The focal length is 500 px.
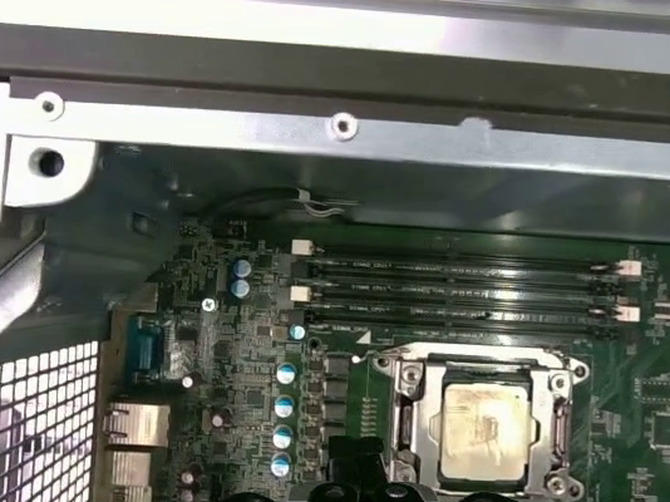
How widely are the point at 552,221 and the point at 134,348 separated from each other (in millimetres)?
185

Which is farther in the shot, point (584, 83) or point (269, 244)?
point (269, 244)

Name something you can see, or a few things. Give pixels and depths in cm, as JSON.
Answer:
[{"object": "silver cpu cover", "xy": [408, 416], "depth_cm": 22.5}]

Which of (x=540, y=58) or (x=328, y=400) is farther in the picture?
(x=540, y=58)

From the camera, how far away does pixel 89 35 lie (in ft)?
0.273

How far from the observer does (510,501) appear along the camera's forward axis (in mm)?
106

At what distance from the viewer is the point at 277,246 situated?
0.760ft

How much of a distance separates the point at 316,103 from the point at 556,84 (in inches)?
1.63

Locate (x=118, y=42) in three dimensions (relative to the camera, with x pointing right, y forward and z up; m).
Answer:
(-0.037, 0.084, 0.035)

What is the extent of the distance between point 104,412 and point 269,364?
0.234 feet

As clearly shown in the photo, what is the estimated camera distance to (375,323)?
231mm

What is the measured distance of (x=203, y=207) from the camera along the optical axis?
7.50 inches

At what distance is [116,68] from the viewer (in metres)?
0.083

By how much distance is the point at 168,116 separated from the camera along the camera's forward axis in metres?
0.084

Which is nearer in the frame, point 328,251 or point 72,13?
point 328,251

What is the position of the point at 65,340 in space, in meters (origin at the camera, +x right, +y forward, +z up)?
(-0.090, 0.161, -0.030)

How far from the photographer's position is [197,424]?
0.223m

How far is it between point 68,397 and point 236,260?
9.1cm
